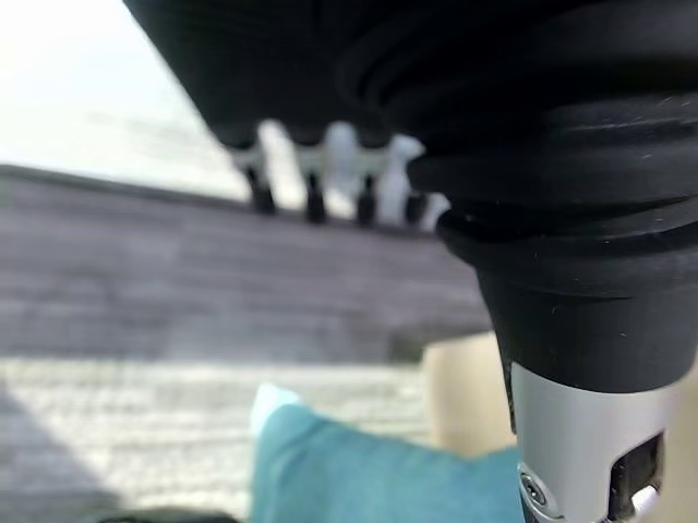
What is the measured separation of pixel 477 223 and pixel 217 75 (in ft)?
0.253

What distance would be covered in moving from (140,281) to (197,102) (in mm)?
505

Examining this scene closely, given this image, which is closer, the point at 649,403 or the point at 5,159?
the point at 649,403

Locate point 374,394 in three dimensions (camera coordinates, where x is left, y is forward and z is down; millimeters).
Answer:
(-30, 565, 189)

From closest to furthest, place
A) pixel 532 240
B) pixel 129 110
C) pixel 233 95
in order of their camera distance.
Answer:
pixel 532 240 < pixel 233 95 < pixel 129 110

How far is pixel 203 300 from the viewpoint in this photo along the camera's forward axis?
1.743 ft

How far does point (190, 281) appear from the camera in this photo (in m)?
0.533

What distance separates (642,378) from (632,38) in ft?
0.258

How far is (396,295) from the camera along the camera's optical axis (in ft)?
2.099

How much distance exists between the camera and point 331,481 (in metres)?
0.334

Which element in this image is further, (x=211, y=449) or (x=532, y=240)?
(x=211, y=449)

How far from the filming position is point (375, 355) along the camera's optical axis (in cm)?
58.8

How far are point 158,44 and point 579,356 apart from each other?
0.125 metres

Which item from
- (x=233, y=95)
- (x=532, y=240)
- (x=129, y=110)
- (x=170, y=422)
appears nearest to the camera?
(x=532, y=240)

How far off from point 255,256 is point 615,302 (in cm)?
55.7

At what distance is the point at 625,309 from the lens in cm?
7.1

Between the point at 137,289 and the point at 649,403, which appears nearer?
the point at 649,403

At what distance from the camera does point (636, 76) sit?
0.158ft

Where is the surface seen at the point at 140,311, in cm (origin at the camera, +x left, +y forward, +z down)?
(31.6, 50.0, 4.4)

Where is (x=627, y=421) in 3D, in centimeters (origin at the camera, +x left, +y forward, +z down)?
(-7.0, 8.9, 3.6)

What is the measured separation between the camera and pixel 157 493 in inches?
17.49

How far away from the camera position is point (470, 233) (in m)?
0.078

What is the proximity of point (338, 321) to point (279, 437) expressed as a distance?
21.3cm
